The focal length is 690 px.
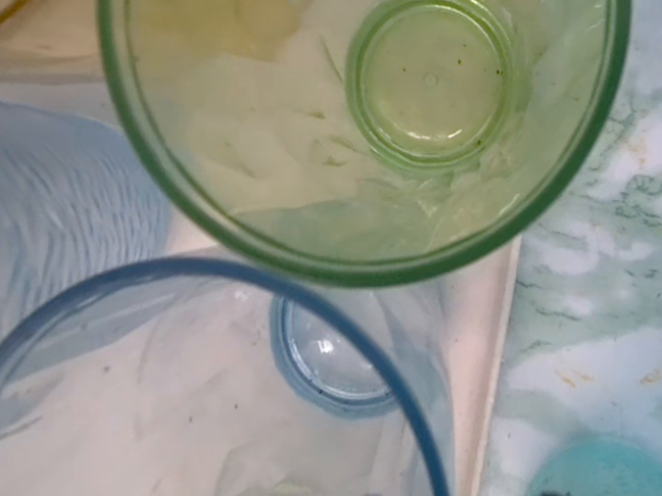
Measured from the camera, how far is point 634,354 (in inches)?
9.37

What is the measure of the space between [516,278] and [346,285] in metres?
0.15

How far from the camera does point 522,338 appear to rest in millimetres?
245

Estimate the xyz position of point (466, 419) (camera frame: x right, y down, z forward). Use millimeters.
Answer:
(50, 56, 250)

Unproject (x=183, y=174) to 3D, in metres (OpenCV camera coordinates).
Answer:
(-0.022, -0.012, 0.113)

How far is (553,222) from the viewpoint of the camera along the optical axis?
238 mm

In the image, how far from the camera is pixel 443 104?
23.6 centimetres

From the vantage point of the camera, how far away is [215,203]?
11.4cm

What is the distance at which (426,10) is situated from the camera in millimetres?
231

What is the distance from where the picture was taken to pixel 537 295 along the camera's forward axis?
0.794ft

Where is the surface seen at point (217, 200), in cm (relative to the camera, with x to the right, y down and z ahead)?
(-1.7, -0.8, 11.5)

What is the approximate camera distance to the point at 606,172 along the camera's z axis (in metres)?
0.23

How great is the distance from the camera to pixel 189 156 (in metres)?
0.12
